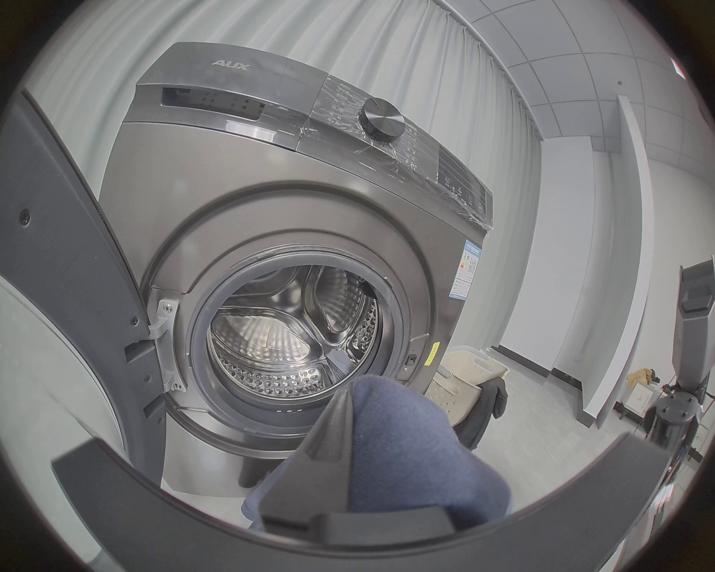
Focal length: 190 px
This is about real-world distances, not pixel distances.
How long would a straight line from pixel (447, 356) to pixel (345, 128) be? Approximately 90.1cm.
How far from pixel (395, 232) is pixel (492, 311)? Approximately 191.5cm.
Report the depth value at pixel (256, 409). Approximately 28.6cm.
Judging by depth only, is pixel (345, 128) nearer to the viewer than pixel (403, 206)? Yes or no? Yes.
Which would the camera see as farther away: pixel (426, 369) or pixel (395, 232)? Pixel (426, 369).
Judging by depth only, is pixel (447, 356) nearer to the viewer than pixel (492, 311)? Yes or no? Yes.
